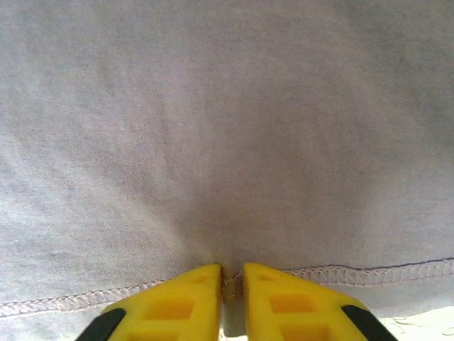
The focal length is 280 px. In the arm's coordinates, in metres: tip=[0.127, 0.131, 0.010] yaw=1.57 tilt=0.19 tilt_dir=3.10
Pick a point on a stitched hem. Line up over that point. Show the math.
Stitched hem: pixel (368, 272)
Where the gripper would land: (232, 273)
Offset right in the picture: about 0.048 m
Offset up in the picture: about -0.003 m
Picture right, in the arm's axes = (cos(yaw), sin(yaw)) = (cos(1.57), sin(1.57)) = (0.001, 1.000)
Picture up, in the arm's axes = (-sin(yaw), cos(yaw)) = (-1.000, 0.001)
Move = offset right * picture right + offset up * picture up = 0.048 * (0.001, 1.000) + (-0.003) * (-1.000, 0.001) = (0.003, 0.048) m
Goal = tip + move = (0.127, 0.131) + (0.003, 0.048) = (0.130, 0.179) m
Distance to move = sqrt(0.003^2 + 0.048^2) = 0.048 m
Lined up already (within 0.02 m)? 0.048 >= 0.02, so no
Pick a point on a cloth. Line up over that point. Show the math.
Cloth: pixel (227, 127)
Where the gripper would land: (232, 273)
Offset right in the picture: about 0.000 m
Offset up in the picture: about 0.049 m
Picture right, in the arm's axes = (cos(yaw), sin(yaw)) = (cos(1.57), sin(1.57)) = (0.001, 1.000)
Picture up, in the arm's axes = (-sin(yaw), cos(yaw)) = (-1.000, 0.001)
Move = offset right * picture right + offset up * picture up = 0.000 * (0.001, 1.000) + 0.049 * (-1.000, 0.001) = (-0.049, 0.000) m
Goal = tip + move = (0.127, 0.131) + (-0.049, 0.000) = (0.078, 0.131) m
Distance to move = sqrt((-0.049)^2 + 0.000^2) = 0.049 m
Lined up already (within 0.02 m)? 0.049 >= 0.02, so no
